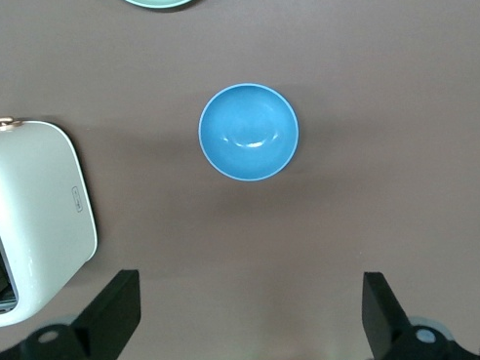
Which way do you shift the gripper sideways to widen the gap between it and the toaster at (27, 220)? right
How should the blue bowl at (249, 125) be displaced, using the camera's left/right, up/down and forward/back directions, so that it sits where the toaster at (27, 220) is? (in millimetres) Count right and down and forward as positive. -247, +112, -117
